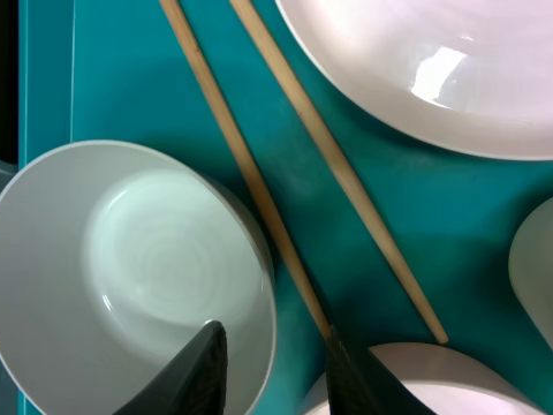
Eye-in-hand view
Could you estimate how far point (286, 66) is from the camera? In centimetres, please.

15.1 cm

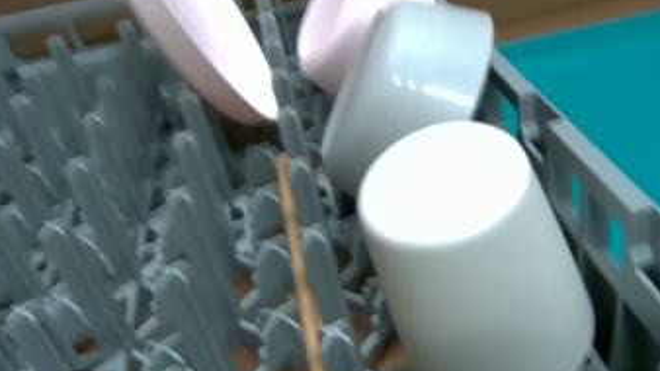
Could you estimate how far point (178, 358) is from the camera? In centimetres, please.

29.2 cm

